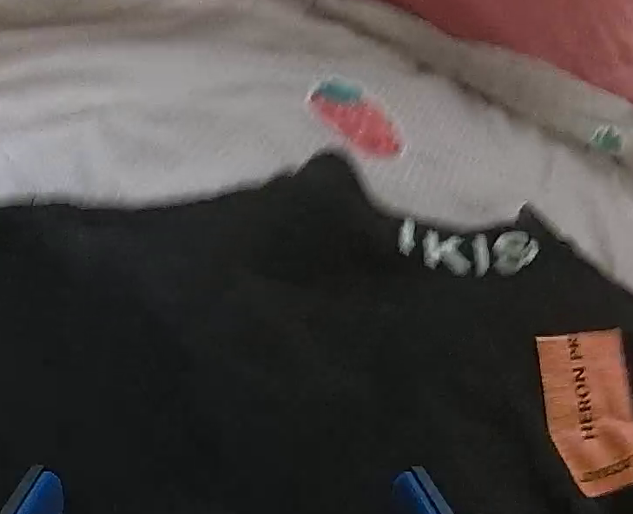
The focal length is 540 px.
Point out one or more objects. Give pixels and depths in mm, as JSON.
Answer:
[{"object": "small black sweater", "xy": [223, 352], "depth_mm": 151}]

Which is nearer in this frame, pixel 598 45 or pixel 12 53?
pixel 12 53

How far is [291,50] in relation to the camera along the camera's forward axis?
0.341 meters

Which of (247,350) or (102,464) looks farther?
(247,350)

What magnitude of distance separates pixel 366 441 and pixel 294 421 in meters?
0.024

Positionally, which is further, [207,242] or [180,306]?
[207,242]

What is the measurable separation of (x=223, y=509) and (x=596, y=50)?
19.09 inches

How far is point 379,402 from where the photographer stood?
0.168 metres

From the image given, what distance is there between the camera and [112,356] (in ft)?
0.435

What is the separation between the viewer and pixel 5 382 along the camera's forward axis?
0.116 meters

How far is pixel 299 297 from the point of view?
0.185 m

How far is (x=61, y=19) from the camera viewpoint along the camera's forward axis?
0.257m

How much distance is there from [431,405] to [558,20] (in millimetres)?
378

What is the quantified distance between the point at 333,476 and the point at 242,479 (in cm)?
2.7

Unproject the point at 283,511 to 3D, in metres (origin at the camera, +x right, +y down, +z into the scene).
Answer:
(-0.007, 0.063, 0.123)

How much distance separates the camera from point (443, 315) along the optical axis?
212mm

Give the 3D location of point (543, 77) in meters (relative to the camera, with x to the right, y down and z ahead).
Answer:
(0.191, -0.152, 0.399)

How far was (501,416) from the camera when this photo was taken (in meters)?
0.186
